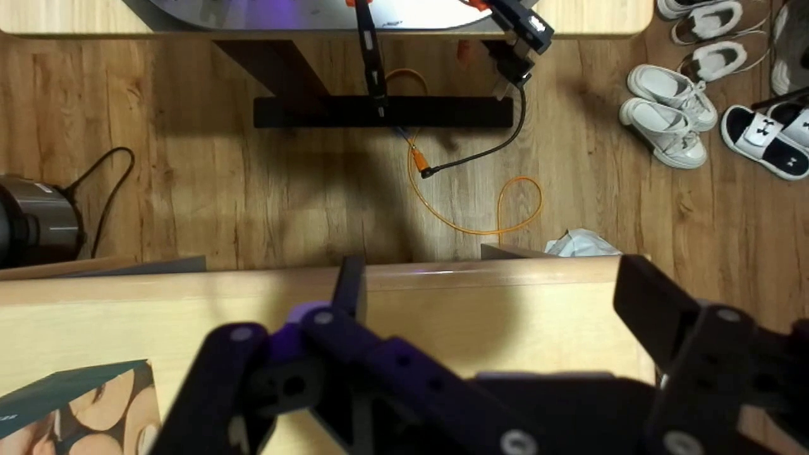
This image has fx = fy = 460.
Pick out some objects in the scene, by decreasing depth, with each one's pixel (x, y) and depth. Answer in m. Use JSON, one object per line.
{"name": "black and white slide sandal", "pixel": [758, 137], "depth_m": 1.216}
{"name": "white sneaker", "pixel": [663, 86], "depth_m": 1.211}
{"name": "white sneaker", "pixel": [667, 131], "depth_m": 1.192}
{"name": "white plastic bag", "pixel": [577, 242], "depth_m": 1.189}
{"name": "black silver appliance", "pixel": [38, 225], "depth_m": 1.114}
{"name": "green cardboard box", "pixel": [110, 409], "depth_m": 0.426}

